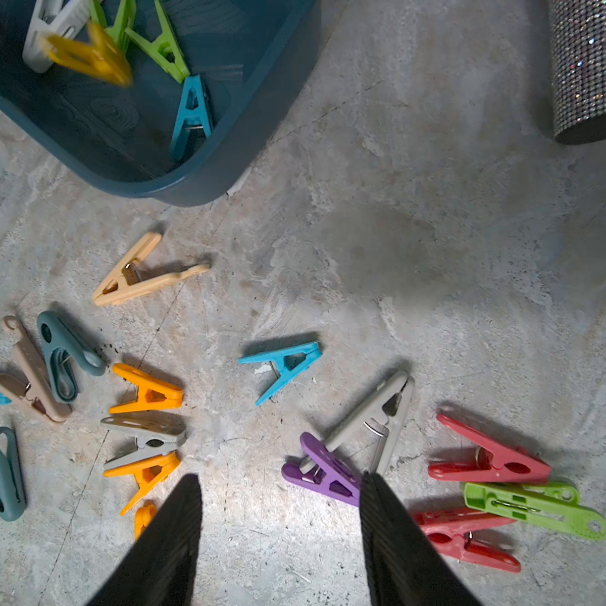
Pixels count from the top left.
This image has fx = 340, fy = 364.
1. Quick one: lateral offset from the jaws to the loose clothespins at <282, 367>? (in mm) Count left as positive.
-6
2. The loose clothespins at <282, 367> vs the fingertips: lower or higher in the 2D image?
higher
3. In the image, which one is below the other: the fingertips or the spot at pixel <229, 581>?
the spot at pixel <229, 581>
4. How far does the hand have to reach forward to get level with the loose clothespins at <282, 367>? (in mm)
97
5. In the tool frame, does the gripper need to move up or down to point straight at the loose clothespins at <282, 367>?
down
